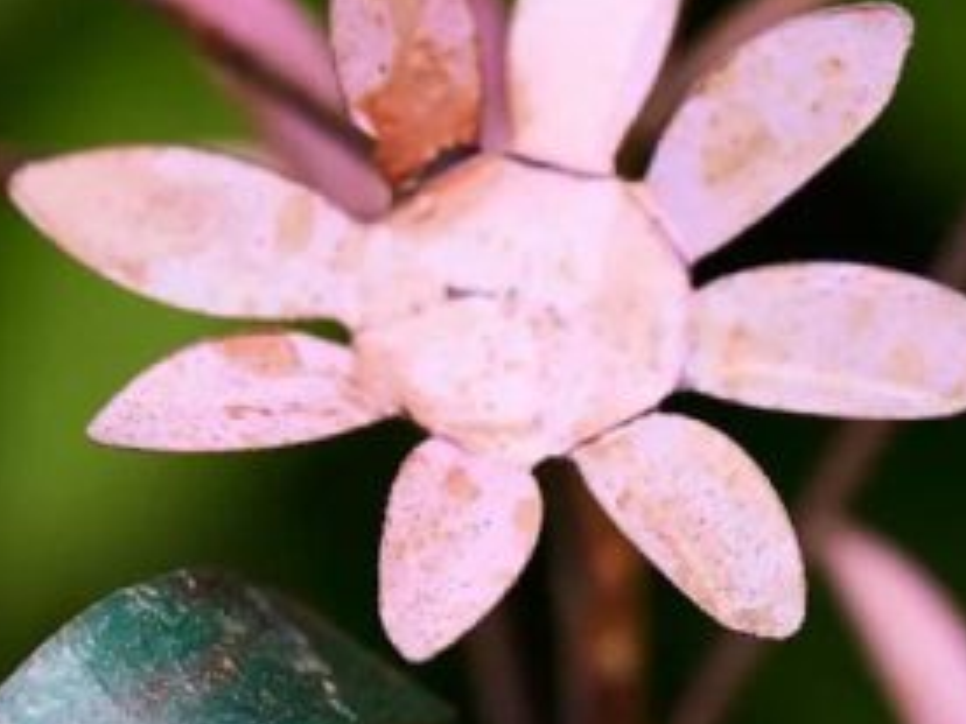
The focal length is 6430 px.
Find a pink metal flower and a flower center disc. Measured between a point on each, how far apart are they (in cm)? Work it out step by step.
Pink metal flower: at (533, 260), depth ≈ 34.6 cm
Flower center disc: at (523, 306), depth ≈ 34.5 cm
Difference in the image plane ≈ 0.3 cm
Depth difference = 34.6 - 34.5 = 0.1 cm
Straight-line distance = √(difference in the image plane² + depth difference²) = √(0.3² + 0.1²) = 0.3 cm
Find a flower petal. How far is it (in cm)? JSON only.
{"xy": [936, 694], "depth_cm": 42.6}
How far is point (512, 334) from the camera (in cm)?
34.4
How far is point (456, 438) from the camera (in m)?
0.34
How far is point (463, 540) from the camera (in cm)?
33.6
